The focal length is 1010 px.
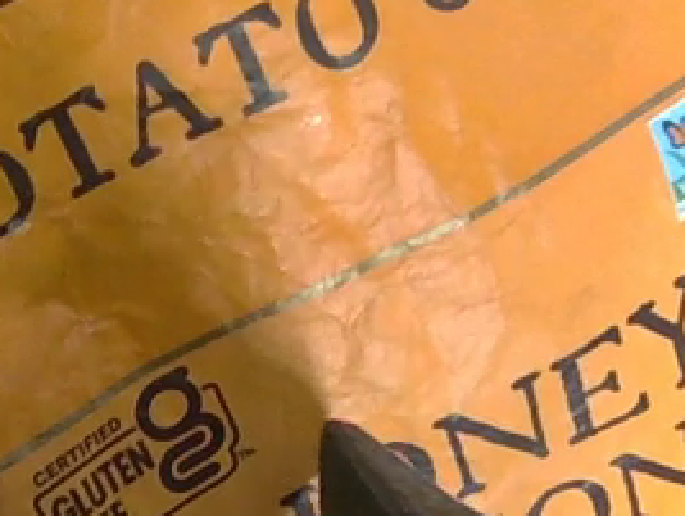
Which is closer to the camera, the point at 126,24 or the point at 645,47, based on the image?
the point at 126,24

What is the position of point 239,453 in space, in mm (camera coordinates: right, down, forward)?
(-15, 29, 150)

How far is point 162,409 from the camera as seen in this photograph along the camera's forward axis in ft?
0.470

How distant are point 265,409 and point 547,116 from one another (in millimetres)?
61

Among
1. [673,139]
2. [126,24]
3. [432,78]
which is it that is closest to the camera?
[126,24]

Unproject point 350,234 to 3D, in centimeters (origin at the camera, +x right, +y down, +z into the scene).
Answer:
(0.1, -0.3, 14.9)

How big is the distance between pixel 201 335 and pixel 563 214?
0.197 feet

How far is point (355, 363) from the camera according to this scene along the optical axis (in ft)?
0.505

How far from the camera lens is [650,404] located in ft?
0.584

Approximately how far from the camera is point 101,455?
0.456 feet

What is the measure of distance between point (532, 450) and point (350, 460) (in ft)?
0.170

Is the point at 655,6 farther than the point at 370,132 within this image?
Yes

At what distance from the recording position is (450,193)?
154 mm

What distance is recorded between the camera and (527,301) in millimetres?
164

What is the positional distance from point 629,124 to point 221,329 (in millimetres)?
73

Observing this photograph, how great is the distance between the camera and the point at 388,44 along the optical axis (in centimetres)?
14.6

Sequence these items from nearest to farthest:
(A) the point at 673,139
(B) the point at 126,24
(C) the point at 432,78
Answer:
1. (B) the point at 126,24
2. (C) the point at 432,78
3. (A) the point at 673,139

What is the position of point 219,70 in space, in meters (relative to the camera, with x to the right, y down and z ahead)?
(-0.017, -0.025, 0.136)

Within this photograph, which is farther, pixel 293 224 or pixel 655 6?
pixel 655 6

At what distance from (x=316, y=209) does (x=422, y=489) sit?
48 millimetres

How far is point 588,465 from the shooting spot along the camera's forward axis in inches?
6.92

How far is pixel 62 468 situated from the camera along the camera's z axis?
0.136 meters
